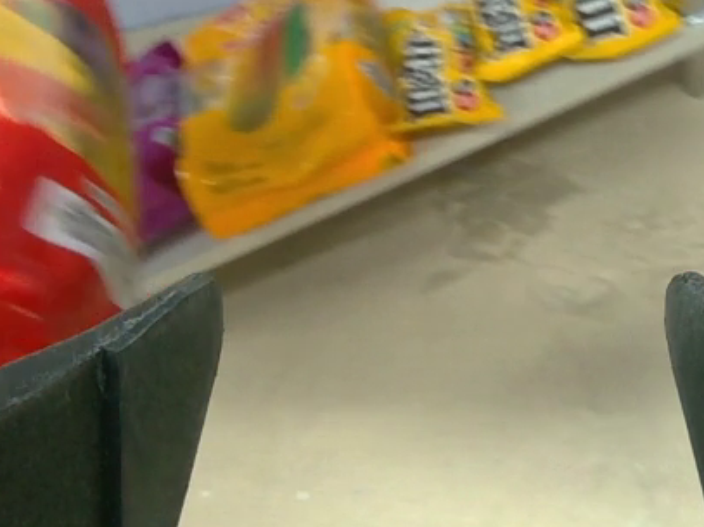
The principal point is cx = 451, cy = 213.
Operator: What translation vector, in cm, points from the camera to the small yellow packet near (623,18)? Axes: x right, y down, z forward.
Robot: [9.7, -11.1, 42.6]
